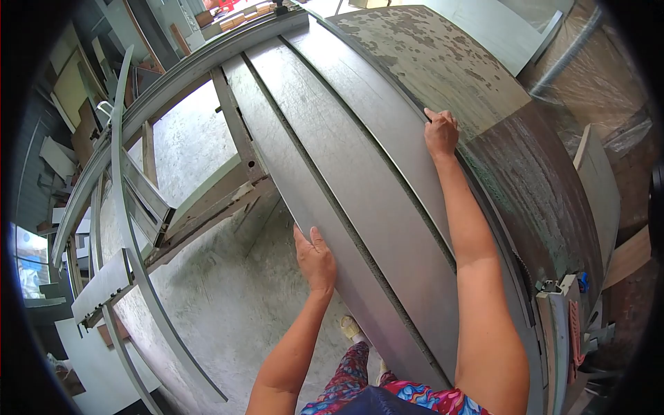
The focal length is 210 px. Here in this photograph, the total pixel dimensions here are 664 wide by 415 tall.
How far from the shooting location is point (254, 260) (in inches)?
45.68

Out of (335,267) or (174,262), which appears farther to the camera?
(174,262)

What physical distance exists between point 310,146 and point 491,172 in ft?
1.447

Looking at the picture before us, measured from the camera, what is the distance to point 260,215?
1.223 meters

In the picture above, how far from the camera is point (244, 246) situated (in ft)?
3.838

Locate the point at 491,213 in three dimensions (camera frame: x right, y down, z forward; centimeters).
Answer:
(34.4, 1.0, 39.3)

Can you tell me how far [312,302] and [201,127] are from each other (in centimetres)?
160.6

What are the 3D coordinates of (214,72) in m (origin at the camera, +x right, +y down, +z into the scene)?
(-0.405, -0.444, 0.500)

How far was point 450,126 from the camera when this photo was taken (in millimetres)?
371

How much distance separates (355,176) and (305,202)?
0.114m

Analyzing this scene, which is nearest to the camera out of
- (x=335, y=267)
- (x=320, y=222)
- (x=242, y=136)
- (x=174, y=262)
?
(x=335, y=267)

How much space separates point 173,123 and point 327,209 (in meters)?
1.735

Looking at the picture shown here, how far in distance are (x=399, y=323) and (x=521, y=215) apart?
40.3 centimetres

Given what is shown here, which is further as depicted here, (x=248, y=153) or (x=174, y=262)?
(x=174, y=262)

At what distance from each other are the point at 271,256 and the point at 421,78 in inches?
44.37

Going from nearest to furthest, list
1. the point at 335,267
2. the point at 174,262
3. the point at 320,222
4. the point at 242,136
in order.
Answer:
the point at 335,267
the point at 320,222
the point at 242,136
the point at 174,262

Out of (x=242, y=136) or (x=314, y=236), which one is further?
(x=242, y=136)

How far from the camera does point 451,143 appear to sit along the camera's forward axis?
0.374m

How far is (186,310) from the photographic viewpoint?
1006mm

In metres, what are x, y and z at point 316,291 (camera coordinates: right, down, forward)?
(-0.039, 0.142, 0.348)

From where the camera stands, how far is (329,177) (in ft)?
1.403

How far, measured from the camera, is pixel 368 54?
0.499 metres

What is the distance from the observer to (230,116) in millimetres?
464
